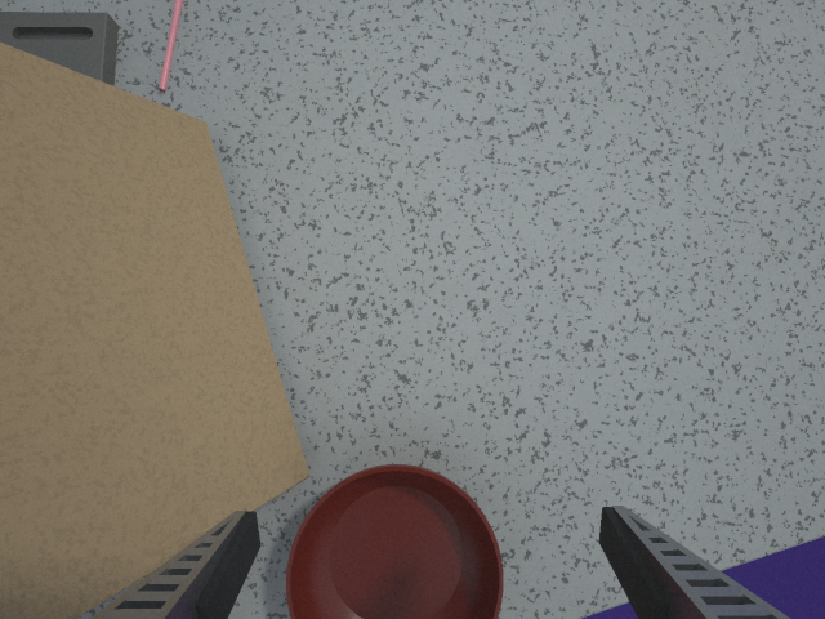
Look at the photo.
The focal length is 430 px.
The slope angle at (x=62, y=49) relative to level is 0°.
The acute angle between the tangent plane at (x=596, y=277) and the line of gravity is 90°.
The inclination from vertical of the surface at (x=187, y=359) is 29°.
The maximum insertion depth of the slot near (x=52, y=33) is 0.4 cm.
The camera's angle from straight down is 6°.
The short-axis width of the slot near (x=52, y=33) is 0.6 cm.
